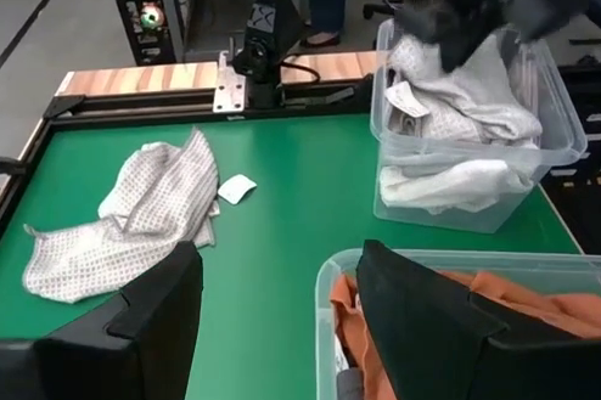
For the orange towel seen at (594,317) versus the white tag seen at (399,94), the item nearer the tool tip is the orange towel.
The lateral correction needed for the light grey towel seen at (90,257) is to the left.
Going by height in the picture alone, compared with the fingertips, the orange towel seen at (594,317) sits lower.
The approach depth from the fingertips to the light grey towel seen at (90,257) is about 32.9 cm.
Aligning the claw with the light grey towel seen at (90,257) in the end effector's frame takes 19.7 cm to the left and 18.2 cm down.
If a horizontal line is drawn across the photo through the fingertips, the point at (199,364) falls below it.
